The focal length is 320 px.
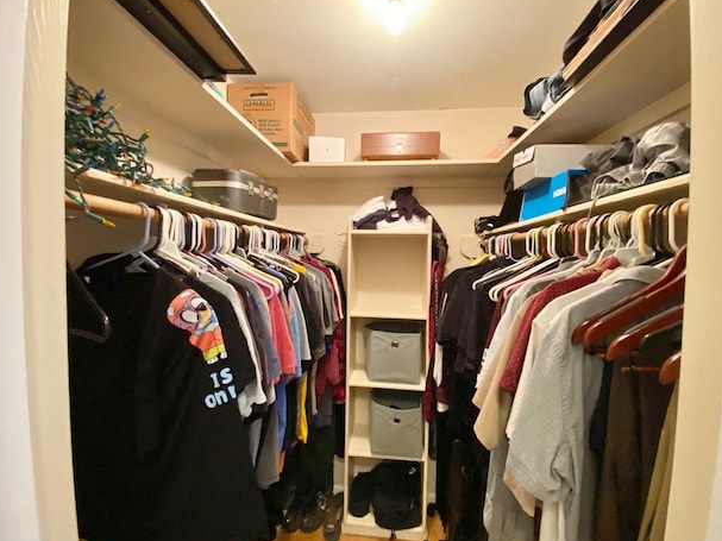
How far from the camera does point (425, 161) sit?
158 centimetres

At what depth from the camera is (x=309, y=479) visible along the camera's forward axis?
183 cm

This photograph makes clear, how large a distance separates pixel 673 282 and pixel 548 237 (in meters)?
0.49

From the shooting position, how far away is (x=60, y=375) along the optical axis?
1.12 feet

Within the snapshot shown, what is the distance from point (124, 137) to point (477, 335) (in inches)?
45.1

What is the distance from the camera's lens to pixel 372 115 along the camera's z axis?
6.17 feet

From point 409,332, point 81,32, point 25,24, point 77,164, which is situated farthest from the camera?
point 409,332

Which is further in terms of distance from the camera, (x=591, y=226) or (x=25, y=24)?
(x=591, y=226)

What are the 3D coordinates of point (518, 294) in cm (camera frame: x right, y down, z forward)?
(42, 6, 86)

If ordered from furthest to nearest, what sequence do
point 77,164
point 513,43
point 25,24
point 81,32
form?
point 513,43
point 81,32
point 77,164
point 25,24

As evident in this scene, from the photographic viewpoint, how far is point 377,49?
131 centimetres

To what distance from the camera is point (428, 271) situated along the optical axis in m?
1.54

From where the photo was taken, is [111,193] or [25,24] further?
[111,193]

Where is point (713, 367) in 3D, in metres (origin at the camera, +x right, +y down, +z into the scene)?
(0.32, 0.09, 0.29)

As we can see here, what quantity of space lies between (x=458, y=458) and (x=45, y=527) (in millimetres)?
1585

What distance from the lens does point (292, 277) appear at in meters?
1.20

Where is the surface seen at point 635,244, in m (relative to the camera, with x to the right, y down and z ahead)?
(0.61, -0.06, 0.71)

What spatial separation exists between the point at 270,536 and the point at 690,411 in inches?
76.6

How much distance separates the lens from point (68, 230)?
86 cm

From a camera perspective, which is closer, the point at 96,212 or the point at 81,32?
the point at 96,212

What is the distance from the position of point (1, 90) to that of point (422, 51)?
4.56 ft

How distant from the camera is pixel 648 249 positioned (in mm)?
660

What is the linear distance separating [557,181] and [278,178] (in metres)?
1.50
